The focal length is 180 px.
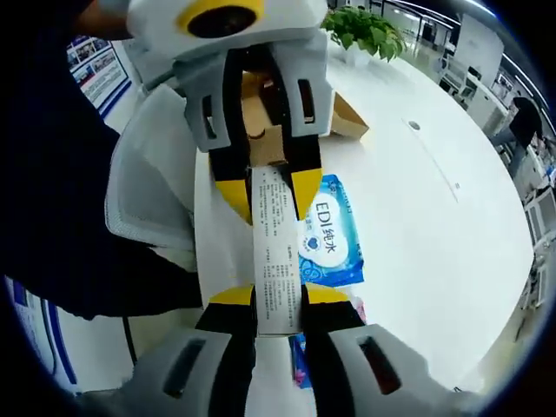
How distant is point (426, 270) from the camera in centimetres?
22.9

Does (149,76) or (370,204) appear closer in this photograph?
(370,204)

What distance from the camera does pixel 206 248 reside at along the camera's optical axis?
0.960 ft

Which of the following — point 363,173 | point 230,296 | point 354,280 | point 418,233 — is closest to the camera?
point 230,296

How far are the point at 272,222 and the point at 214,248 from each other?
0.208 metres

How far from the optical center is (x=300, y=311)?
95mm

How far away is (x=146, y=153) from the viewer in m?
0.302

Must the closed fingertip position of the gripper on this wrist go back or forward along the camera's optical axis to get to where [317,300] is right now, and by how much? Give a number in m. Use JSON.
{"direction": "back", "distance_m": 0.044}

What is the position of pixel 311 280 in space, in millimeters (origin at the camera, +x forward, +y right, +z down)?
(227, 44, 99)

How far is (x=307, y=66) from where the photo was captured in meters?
0.080

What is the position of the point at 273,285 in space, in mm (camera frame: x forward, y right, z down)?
(105, -3, 49)

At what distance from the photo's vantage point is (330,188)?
0.909ft

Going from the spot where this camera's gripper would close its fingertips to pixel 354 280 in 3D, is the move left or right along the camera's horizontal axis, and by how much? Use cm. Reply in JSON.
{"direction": "right", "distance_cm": 8.8}

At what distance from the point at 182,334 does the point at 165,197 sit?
0.323 metres

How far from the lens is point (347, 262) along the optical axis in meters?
0.230

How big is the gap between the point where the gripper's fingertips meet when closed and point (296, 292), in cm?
2.7

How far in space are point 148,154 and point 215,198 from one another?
0.605 ft

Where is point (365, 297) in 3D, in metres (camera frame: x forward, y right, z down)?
(0.231, 0.132, 0.140)

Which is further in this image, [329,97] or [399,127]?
[399,127]

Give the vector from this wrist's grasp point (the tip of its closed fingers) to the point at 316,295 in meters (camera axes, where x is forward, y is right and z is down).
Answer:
(-0.038, 0.009, -0.006)

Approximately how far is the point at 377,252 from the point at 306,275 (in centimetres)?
12.9

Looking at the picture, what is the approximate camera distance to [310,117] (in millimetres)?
100

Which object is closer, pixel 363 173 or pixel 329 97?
pixel 329 97

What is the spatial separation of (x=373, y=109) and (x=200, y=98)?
50.7 centimetres

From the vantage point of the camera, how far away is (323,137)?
1.240ft

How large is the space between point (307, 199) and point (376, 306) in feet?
0.740

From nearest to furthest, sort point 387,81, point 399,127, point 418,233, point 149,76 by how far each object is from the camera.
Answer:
1. point 418,233
2. point 399,127
3. point 387,81
4. point 149,76
